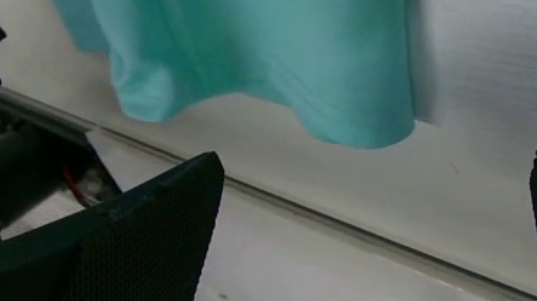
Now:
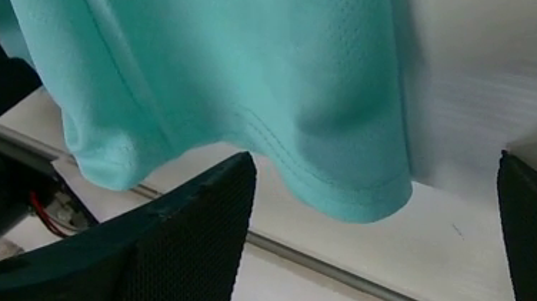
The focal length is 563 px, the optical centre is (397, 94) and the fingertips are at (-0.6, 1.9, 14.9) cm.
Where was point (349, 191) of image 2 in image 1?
[357, 117]
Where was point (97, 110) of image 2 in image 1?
[142, 45]
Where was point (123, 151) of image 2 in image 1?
[163, 86]
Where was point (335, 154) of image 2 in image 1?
[347, 84]
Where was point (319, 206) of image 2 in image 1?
[331, 134]
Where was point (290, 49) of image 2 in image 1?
out of view
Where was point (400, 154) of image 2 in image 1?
[405, 91]
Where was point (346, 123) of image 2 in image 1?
[357, 52]
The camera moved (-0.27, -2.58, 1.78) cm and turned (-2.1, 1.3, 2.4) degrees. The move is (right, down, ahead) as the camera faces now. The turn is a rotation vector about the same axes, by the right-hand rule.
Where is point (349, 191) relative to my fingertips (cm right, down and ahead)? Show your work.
Match in image 1: (357, 117)
Lens distortion: small
With the camera's turn undone = (357, 117) rotated by (2.1, -1.3, -2.4) degrees = (345, 98)
Disparity in y = 98 - 191 = -93 px
Pixels from centre = 98 - 94 = 4 px
Depth = (focal length * move down - pixels from centre * move ahead) / disparity = (563 * (-2.58) - 4 * 1.78) / (-93) = (-1452.54 - 7.12) / (-93) = -1459.66 / (-93) = 15.7 cm
Right of the camera = (x - centre x) * depth / focal length = (349 - 397) * 15.7 / 563 = -1.3 cm
Down from the camera = (y - centre y) * depth / focal length = (191 - 94) * 15.7 / 563 = 2.7 cm
Offset = (right, down, depth) - fingertips = (-1.3, 2.7, 15.7) - (-0.6, 1.9, 14.9) = (-0.7, 0.8, 0.8) cm
Between the fingers? maybe
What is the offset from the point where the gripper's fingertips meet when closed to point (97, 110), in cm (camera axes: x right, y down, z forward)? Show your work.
Match in image 1: (142, 45)
Lens distortion: small
With the camera's turn undone = (142, 45) rotated by (2.1, -1.3, -2.4) degrees = (123, 35)
Disparity in y = 35 - 110 = -75 px
Pixels from centre = 35 - 94 = -59 px
Depth = (focal length * move down - pixels from centre * move ahead) / disparity = (563 * (-2.58) - (-59) * 1.78) / (-75) = (-1452.54 - (-105.02)) / (-75) = -1347.52 / (-75) = 18.0 cm
Right of the camera = (x - centre x) * depth / focal length = (97 - 397) * 18.0 / 563 = -9.6 cm
Down from the camera = (y - centre y) * depth / focal length = (110 - 94) * 18.0 / 563 = 0.5 cm
Offset = (right, down, depth) - fingertips = (-9.6, 0.5, 18.0) - (-0.6, 1.9, 14.9) = (-9.0, -1.4, 3.1) cm
Between the fingers? no
